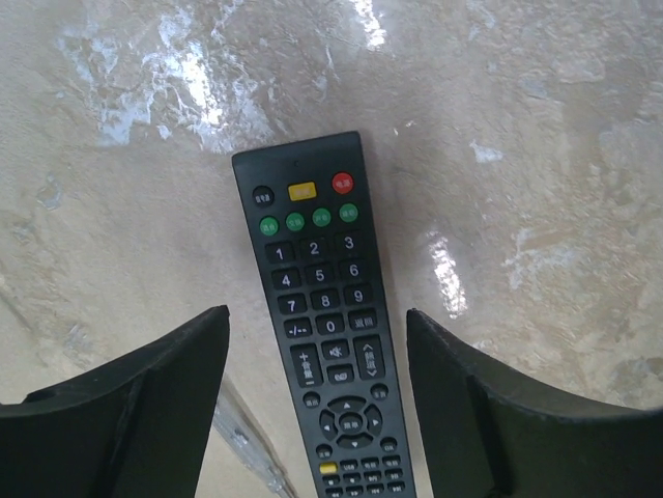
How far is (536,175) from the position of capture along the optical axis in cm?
15.5

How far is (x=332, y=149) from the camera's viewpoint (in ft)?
0.46

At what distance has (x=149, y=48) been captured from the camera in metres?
0.14

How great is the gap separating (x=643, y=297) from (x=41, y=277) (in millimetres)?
266

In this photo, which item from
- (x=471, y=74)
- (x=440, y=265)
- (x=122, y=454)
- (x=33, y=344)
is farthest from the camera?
(x=33, y=344)

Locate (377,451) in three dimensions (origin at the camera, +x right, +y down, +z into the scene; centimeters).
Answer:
(1.8, 8.9, 17.8)

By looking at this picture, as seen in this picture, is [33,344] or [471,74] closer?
[471,74]

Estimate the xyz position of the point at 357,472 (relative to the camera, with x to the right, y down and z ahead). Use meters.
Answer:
(0.009, 0.100, 0.183)

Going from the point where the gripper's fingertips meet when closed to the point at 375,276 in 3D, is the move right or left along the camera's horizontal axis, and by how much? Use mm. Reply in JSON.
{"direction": "right", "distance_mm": 22}

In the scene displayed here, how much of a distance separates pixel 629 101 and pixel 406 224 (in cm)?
9.1

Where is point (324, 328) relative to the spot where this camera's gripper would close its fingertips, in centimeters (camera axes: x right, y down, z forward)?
(0.3, 0.6, 1.2)

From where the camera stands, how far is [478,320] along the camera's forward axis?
179 millimetres

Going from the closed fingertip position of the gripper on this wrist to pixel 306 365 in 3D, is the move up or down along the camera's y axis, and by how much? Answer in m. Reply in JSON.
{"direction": "down", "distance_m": 0.022}

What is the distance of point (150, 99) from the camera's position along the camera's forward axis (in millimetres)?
150

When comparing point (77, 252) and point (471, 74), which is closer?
point (471, 74)

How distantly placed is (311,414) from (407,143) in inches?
4.72

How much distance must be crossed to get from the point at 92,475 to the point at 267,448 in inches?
6.30

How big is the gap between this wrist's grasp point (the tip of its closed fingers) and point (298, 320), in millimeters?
14

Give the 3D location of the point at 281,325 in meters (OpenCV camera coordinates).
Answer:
(-0.023, 0.029, 0.163)

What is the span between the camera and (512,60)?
141 mm

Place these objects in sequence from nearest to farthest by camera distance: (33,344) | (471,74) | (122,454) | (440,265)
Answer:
(122,454) → (471,74) → (440,265) → (33,344)

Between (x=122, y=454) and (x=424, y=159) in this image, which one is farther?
(x=424, y=159)

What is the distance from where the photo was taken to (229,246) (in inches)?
6.73

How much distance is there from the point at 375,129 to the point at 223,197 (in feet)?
0.22

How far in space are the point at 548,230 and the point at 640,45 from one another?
2.76 inches

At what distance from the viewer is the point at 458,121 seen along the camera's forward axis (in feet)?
0.49

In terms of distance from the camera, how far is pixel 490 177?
0.512 ft
